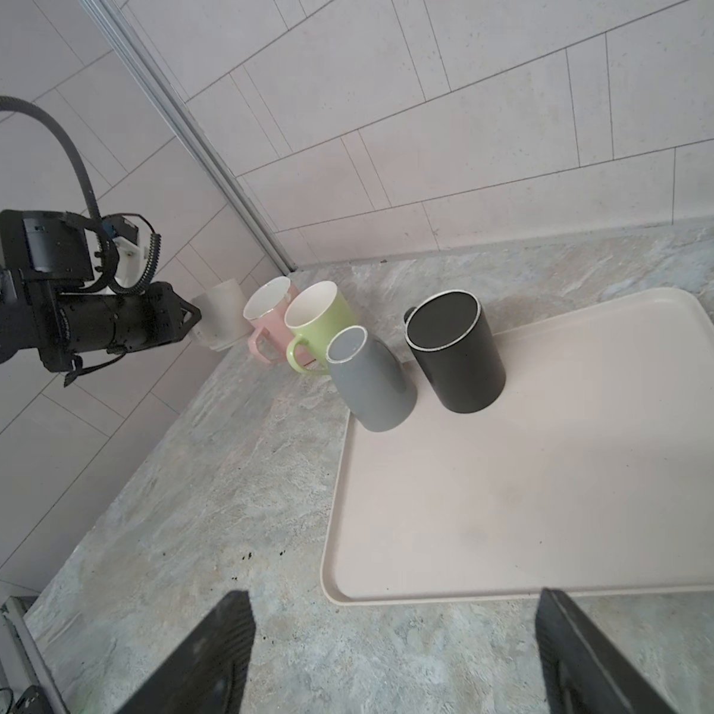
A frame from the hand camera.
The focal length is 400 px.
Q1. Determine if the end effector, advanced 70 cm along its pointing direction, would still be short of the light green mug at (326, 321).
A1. no

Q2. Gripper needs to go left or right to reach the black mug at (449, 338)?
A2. right

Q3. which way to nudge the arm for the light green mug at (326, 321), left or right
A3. left

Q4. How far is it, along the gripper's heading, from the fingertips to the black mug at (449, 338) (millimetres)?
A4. 289

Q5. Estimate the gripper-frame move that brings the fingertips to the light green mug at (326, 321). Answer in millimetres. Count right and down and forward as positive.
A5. -76, 72, 424

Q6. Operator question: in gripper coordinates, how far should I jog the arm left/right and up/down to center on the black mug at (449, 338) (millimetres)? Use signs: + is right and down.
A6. 59, 44

